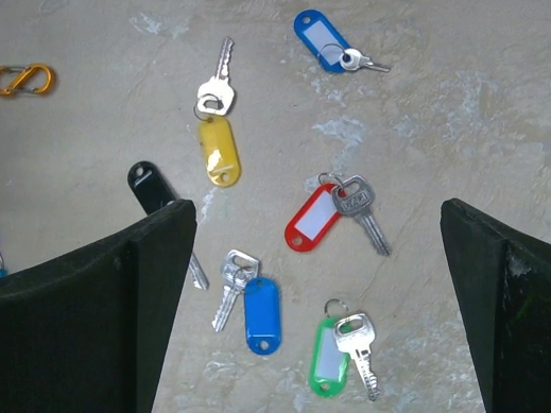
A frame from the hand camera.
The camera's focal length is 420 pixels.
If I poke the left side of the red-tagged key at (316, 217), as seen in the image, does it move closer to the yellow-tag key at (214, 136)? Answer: No
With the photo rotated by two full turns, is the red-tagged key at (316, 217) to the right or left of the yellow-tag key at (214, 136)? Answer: Right
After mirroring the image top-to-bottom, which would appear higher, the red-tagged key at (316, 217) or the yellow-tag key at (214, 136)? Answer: The red-tagged key
